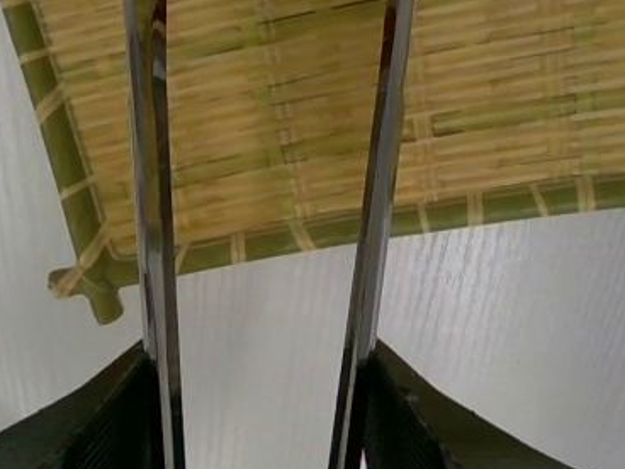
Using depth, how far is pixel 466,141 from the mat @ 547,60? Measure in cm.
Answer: Just about 3 cm.
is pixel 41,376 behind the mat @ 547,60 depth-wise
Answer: yes
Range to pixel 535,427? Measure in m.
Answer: About 0.24 m.
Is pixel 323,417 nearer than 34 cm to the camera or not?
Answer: yes
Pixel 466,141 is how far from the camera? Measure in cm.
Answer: 19 cm or so.
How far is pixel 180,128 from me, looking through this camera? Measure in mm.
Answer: Maybe 188 mm.
